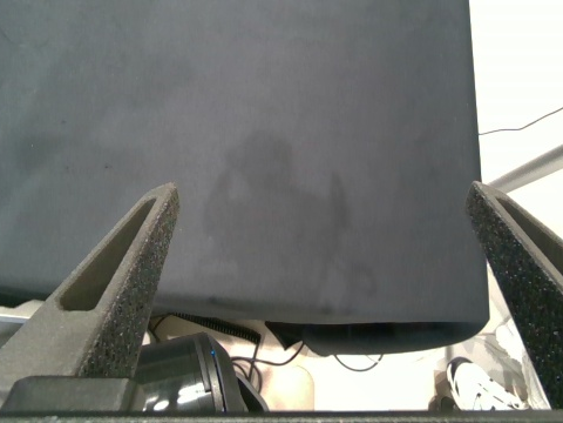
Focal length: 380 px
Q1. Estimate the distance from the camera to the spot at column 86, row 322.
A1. ~2.9 inches

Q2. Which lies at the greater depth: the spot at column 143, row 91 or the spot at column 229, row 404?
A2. the spot at column 143, row 91

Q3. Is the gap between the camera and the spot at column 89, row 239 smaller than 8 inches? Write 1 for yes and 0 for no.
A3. 0

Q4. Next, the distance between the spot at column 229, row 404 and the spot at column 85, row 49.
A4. ~13.9 inches

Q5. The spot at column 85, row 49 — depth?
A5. ~14.6 inches

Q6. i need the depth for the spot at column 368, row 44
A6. ~16.6 inches

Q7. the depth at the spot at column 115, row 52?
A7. ~14.7 inches

